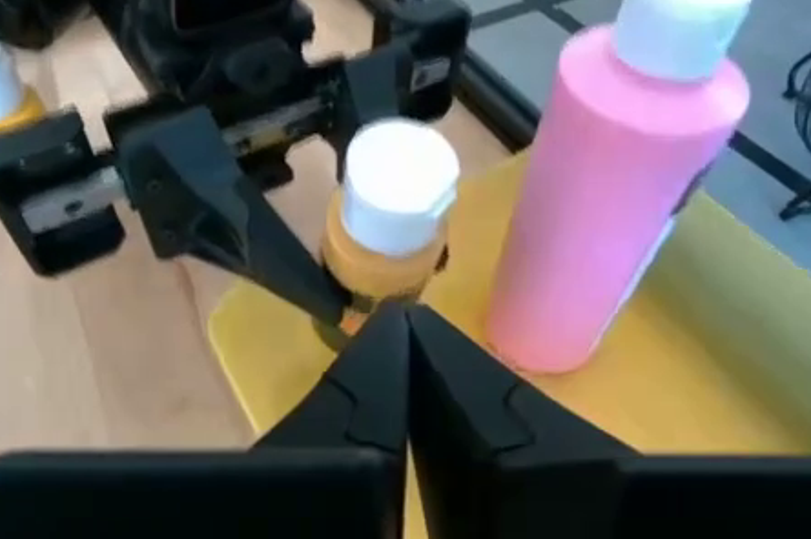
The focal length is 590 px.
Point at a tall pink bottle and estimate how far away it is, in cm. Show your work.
Location: (620, 179)
Endpoints: (545, 111), (686, 199)
Apparent size = √((686 − 545)² + (199 − 111)²) = 166 px
Actual size ≈ 4.1 cm
Distance from the camera = focal length × actual size / apparent size = 590 × 4.1 / 166 = 14.6 cm
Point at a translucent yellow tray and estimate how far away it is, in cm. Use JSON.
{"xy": [793, 359], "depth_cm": 20.9}
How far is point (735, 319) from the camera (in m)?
0.224
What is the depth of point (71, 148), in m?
0.176
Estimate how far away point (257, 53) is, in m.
0.201
